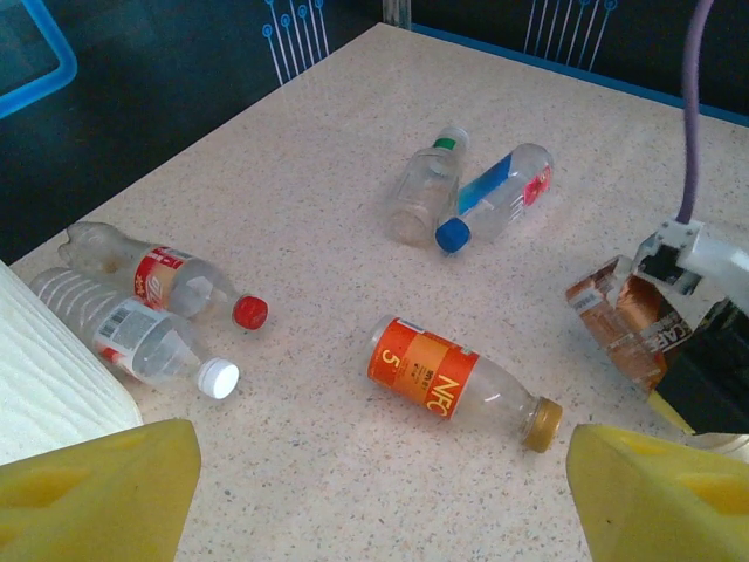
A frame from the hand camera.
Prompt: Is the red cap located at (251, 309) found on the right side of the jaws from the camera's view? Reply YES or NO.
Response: NO

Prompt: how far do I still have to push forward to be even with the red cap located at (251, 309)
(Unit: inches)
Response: approx. 11.3 inches

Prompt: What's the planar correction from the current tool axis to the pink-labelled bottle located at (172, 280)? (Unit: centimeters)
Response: left: 19.5 centimeters; down: 12.0 centimeters

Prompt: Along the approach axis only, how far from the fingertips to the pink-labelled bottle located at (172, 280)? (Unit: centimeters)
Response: approx. 30.6 centimeters

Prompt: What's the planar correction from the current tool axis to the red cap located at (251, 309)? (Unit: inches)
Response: left: 4.7 inches; down: 5.5 inches

